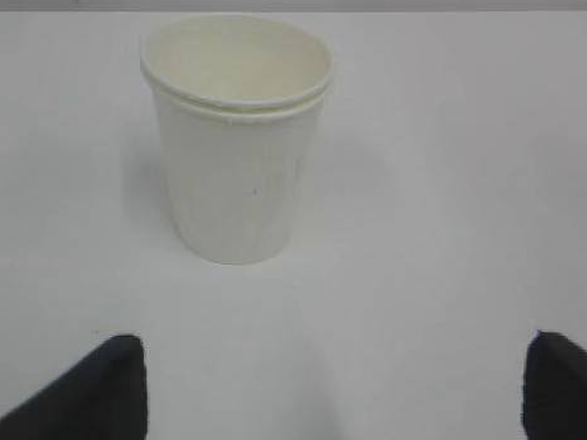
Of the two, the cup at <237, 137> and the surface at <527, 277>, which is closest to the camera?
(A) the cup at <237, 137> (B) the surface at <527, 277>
(A) the cup at <237, 137>
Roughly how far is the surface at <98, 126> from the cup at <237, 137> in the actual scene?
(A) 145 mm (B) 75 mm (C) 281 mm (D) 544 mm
(A) 145 mm
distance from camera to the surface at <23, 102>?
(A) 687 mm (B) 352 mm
(B) 352 mm
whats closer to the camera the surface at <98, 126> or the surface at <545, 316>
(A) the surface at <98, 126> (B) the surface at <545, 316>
(B) the surface at <545, 316>
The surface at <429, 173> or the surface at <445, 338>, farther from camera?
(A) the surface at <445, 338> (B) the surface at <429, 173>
(B) the surface at <429, 173>
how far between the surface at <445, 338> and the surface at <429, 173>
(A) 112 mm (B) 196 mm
(A) 112 mm
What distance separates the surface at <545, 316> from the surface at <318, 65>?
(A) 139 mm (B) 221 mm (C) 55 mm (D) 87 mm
(A) 139 mm
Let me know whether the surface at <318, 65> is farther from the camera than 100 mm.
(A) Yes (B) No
(A) Yes
